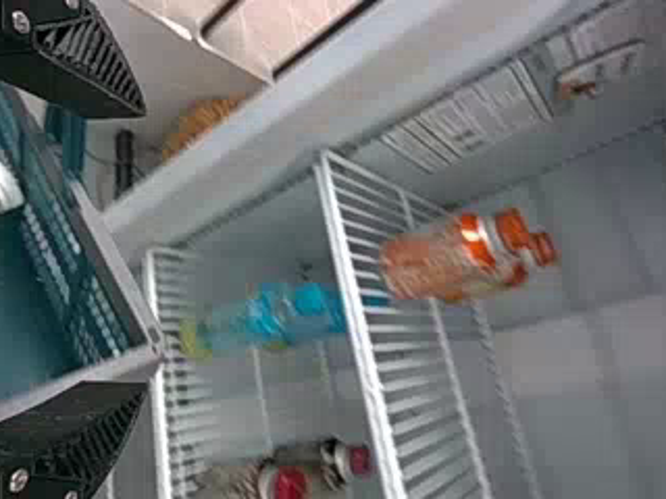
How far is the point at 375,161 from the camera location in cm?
49.9

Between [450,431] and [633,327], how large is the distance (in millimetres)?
272

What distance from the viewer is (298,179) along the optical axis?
1.646 feet

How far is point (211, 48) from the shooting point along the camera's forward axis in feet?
4.077

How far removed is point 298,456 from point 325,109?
1.399ft

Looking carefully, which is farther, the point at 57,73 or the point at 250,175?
the point at 250,175

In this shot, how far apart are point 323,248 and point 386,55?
428 millimetres

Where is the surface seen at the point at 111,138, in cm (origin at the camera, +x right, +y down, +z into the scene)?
(-74.5, -37.5, 147.6)

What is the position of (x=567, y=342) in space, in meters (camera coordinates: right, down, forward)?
(0.298, 0.118, 0.590)

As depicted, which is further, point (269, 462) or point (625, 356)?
point (625, 356)

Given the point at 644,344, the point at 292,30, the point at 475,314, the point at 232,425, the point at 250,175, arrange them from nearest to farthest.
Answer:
the point at 250,175
the point at 644,344
the point at 232,425
the point at 475,314
the point at 292,30

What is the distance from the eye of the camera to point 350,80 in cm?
36.7

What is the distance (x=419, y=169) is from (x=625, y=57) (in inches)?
8.64

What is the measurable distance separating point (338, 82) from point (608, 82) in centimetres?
26.6

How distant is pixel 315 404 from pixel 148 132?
1.163m

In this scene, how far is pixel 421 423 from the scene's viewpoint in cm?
40.2

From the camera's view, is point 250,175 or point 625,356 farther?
point 625,356

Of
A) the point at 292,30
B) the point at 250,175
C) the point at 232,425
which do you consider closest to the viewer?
the point at 250,175

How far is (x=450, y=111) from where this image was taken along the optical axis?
0.434 meters

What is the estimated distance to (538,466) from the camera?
0.600 metres

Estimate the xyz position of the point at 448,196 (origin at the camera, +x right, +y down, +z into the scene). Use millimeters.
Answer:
(162, -75, 645)

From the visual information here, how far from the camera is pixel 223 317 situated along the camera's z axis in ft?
1.696

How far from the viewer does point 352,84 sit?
0.373 metres
